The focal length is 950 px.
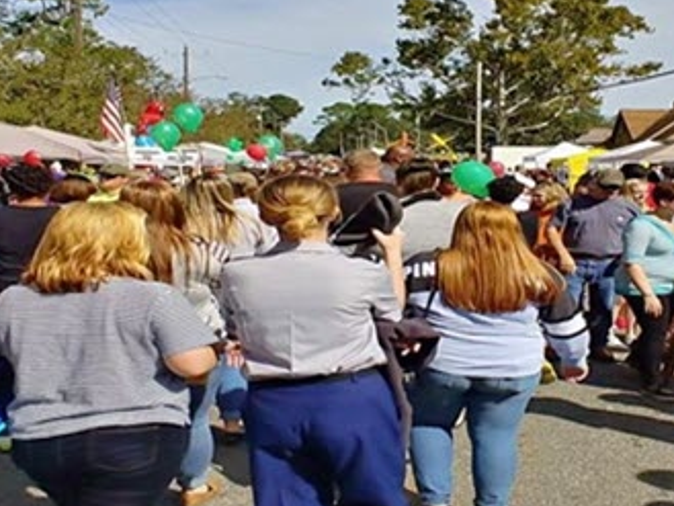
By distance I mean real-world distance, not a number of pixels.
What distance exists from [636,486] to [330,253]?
7.53 ft

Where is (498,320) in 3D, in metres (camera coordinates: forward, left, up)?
(3.48, -0.60, -0.25)

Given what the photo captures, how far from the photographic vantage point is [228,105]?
201ft

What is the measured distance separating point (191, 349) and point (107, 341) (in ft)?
0.72

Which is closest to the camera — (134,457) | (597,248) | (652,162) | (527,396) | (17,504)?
(134,457)

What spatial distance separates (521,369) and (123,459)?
4.97 ft

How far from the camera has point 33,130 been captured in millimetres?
17102

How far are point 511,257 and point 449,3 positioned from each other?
1529 inches

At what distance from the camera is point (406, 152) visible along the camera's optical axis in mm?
7931

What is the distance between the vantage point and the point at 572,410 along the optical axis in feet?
18.5

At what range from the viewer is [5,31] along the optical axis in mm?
25209

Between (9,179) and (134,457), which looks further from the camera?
(9,179)

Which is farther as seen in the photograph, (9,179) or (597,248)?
(597,248)

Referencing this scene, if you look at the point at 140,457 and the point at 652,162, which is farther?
the point at 652,162

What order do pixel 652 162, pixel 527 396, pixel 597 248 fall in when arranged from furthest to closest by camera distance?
pixel 652 162
pixel 597 248
pixel 527 396

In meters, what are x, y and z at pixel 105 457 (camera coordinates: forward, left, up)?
(2.70, 0.62, -0.55)

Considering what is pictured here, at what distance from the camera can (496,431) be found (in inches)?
143

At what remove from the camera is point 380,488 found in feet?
9.34

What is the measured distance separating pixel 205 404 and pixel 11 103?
19.3 meters

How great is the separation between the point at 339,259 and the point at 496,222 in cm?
86

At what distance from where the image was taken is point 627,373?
653 cm

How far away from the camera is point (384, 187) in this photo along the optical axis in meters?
5.39

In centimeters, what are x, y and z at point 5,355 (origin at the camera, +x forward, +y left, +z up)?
(279, 90, -28)
